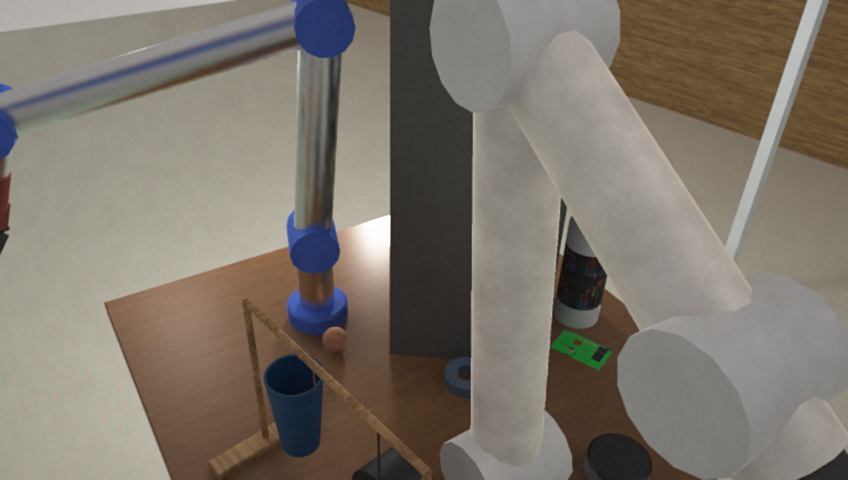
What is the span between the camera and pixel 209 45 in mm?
895

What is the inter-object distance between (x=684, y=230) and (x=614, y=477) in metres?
0.527

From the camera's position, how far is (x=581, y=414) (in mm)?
1044

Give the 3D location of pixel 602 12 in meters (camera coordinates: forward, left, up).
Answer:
(0.565, -0.142, 0.180)

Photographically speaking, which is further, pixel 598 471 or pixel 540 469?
pixel 598 471

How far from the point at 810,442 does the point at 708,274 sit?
4.78 inches

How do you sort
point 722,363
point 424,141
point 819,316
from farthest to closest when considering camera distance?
1. point 424,141
2. point 819,316
3. point 722,363

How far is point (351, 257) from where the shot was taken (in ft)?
4.408

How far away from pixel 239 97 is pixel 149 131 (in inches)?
22.14

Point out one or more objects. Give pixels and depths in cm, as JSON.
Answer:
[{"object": "can", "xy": [617, 459], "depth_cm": 93.7}, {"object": "cup", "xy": [295, 409], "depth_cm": 78.3}]

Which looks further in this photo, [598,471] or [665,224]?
[598,471]

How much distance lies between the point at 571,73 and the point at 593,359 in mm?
700

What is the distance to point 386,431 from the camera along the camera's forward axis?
68.3cm

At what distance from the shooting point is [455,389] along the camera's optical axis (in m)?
1.059

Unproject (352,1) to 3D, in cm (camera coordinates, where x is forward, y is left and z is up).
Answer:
(532.1, 53.5, 178.4)

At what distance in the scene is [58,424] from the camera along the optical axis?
2034 mm

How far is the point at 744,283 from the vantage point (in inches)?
19.43

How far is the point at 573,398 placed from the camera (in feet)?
3.507
